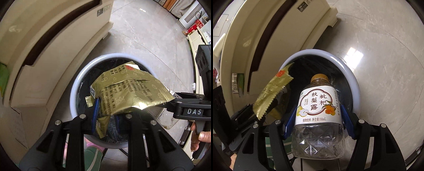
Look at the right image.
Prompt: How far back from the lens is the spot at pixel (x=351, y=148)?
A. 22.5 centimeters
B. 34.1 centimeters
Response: B. 34.1 centimeters

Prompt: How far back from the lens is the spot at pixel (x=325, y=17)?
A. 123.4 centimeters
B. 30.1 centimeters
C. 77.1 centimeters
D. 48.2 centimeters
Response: B. 30.1 centimeters

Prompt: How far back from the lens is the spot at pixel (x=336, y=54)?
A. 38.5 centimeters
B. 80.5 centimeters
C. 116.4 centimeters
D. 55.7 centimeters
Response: A. 38.5 centimeters

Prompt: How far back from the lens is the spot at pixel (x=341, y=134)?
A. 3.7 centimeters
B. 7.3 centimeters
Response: B. 7.3 centimeters

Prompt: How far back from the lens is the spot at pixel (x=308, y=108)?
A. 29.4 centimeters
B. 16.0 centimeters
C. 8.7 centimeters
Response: C. 8.7 centimeters

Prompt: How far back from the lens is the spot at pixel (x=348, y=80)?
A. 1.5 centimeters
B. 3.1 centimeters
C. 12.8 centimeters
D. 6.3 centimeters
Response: C. 12.8 centimeters

